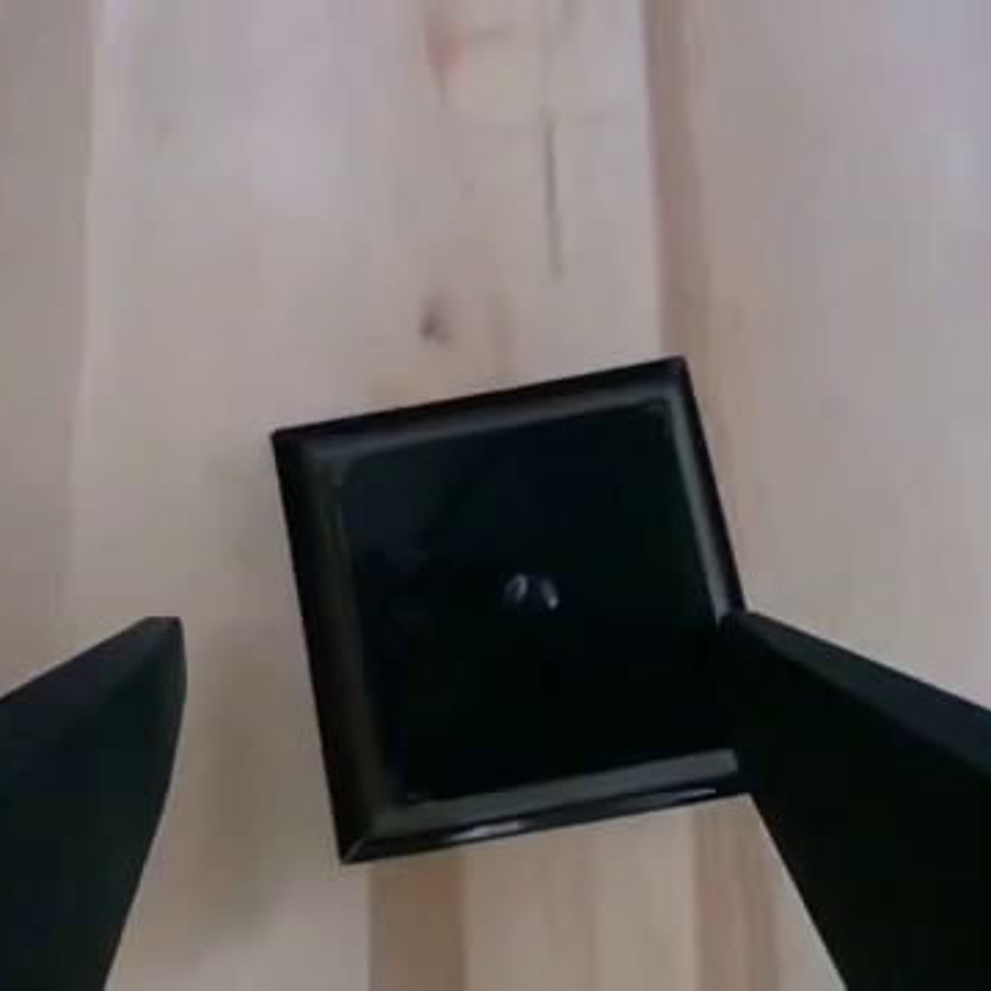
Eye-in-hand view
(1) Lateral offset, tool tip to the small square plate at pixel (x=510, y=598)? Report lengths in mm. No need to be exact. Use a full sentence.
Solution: The sideways correction needed to align the end effector with the small square plate at pixel (x=510, y=598) is 5 mm to the right.
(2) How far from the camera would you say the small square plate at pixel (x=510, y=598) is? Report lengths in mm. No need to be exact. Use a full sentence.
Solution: The scene depth at the small square plate at pixel (x=510, y=598) is 107 mm.
